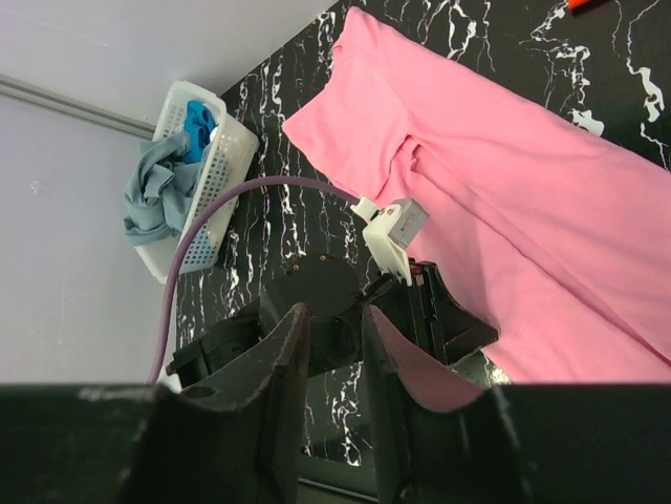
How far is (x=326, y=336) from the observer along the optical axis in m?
0.299

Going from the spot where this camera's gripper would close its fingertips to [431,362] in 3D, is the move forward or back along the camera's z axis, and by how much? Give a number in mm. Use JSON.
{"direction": "back", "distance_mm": 58}

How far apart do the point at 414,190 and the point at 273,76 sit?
423 mm

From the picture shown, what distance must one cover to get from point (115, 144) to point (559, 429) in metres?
1.086

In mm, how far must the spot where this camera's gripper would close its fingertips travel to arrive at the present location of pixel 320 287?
141

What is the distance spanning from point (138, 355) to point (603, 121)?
926 millimetres

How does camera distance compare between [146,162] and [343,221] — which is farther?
[146,162]

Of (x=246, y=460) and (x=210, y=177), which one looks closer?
(x=246, y=460)

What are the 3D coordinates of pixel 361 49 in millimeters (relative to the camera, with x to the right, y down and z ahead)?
(31, -298, 589)

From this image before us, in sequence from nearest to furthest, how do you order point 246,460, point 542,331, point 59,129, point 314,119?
point 246,460, point 542,331, point 314,119, point 59,129

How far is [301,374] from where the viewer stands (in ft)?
0.387

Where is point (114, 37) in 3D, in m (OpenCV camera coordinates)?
(-0.392, -0.382, 0.707)

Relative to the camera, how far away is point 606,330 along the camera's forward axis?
356 millimetres

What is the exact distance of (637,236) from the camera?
348 millimetres

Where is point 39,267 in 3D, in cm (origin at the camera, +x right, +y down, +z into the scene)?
(-58.9, 2.1, 79.6)

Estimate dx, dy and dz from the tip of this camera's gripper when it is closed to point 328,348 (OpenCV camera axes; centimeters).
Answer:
(-0.7, 5.1, 16.6)

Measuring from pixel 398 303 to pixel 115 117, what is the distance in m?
0.880

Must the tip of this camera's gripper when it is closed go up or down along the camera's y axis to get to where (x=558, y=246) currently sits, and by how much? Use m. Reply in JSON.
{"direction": "up", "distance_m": 0.029}

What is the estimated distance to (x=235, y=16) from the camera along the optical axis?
683 mm

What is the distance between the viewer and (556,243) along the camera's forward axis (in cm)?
39.3

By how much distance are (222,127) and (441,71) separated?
1.204 ft

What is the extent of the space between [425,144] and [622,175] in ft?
0.695

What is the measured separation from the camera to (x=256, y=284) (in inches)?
28.63

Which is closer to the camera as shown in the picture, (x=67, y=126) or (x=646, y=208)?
(x=646, y=208)

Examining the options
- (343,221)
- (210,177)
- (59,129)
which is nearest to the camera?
(343,221)

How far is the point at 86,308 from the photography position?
84.0 centimetres

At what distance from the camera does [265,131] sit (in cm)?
76.1
